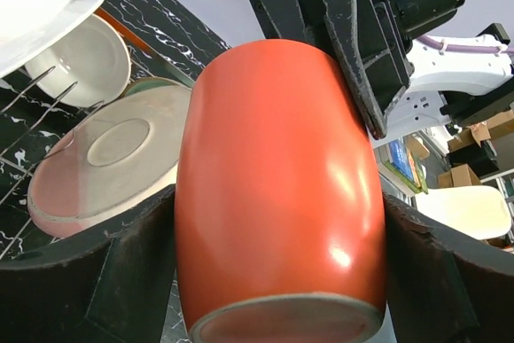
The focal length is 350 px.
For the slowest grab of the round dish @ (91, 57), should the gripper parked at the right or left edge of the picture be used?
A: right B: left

A

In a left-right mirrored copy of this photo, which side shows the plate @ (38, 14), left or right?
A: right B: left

A

